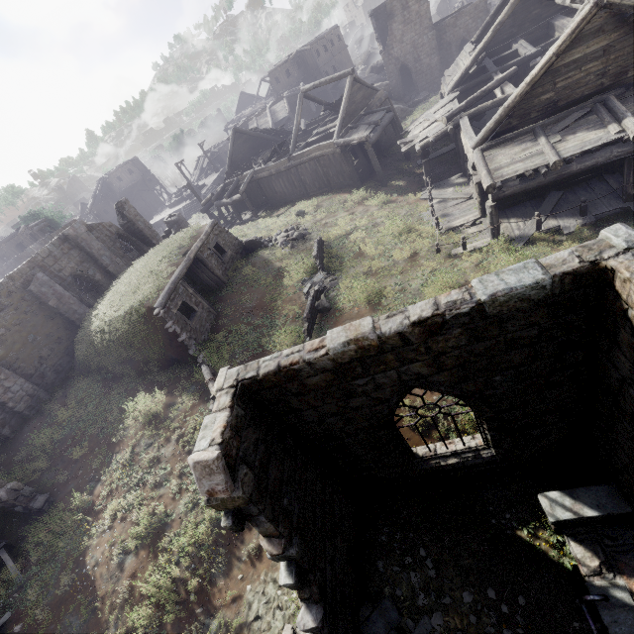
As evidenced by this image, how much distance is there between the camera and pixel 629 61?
11250 millimetres

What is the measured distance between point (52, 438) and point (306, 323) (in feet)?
38.7

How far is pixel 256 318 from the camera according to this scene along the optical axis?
15.6 meters

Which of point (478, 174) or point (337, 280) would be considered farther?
point (337, 280)

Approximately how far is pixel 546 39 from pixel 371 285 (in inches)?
861

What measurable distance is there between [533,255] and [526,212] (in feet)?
10.1

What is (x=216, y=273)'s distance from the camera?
17.9 meters

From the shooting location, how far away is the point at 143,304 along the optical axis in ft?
45.5

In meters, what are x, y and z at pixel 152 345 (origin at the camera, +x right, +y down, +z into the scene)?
(-7.27, 1.24, 13.97)

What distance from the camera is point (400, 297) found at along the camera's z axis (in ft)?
44.4

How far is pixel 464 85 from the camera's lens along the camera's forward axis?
19.6m

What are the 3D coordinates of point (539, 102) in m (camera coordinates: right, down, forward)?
(8.78, -8.46, 12.51)

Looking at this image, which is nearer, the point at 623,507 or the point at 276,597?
the point at 623,507

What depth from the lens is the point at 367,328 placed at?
180 inches

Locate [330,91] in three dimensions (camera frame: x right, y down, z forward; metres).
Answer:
(1.99, -33.59, 47.25)

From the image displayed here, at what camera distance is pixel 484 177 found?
42.3 feet

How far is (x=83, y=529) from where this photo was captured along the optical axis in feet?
32.8

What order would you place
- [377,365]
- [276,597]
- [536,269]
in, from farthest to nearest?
[276,597] > [377,365] > [536,269]

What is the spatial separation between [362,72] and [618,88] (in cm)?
7161

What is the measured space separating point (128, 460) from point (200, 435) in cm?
929

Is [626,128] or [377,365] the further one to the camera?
[626,128]

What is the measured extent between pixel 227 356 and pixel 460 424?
9.45m

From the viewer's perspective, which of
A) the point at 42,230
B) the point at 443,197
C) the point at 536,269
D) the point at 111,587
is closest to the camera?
the point at 536,269
